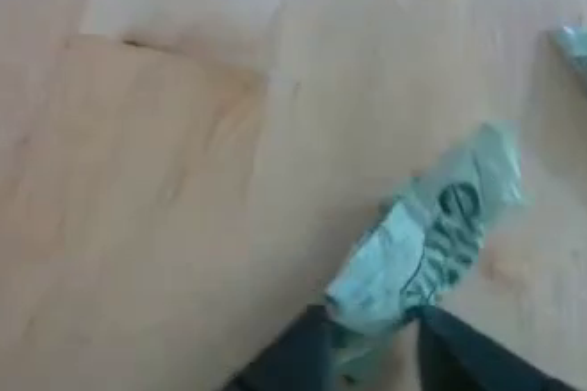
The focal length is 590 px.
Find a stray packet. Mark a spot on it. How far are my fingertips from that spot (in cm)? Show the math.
Where the fingertips would meet: at (388, 338), depth ≈ 10.9 cm
Stray packet: at (413, 257), depth ≈ 10.5 cm
Forward = object depth − fingertip depth = 10.5 − 10.9 = -0.4 cm
Right of the fingertips ≈ 0.4 cm
Down from the fingertips ≈ -1.5 cm
Distance = √(forward² + right² + down²) = √((-0.4)² + 0.4² + (-1.5)²) = 1.6 cm
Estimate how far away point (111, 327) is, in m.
0.10
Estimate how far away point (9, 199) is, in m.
0.11
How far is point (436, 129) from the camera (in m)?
0.13
